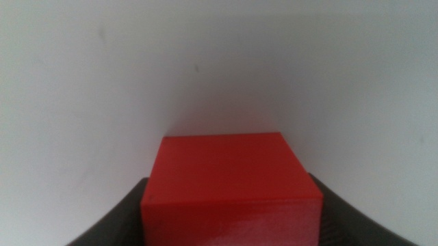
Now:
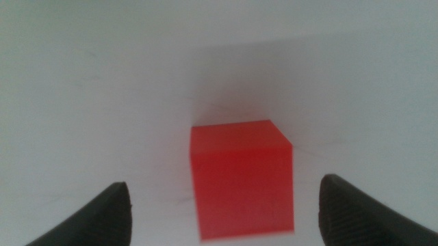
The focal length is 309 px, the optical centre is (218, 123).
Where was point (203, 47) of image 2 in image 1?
out of view
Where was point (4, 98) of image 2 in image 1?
out of view
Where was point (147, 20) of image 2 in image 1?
out of view
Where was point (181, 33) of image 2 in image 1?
out of view
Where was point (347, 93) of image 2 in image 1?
out of view
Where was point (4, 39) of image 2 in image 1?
out of view
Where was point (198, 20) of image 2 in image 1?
out of view
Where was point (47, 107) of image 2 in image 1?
out of view
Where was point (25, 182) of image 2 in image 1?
out of view
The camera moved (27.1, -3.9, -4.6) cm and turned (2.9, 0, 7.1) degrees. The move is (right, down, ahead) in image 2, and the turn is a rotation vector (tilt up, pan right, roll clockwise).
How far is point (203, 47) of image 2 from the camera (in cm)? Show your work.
Match in image 1: out of view, so can't triangulate
Depth by eye: about 17.5 cm
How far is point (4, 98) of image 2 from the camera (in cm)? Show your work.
Match in image 1: out of view, so can't triangulate
Depth by eye: about 17.2 cm
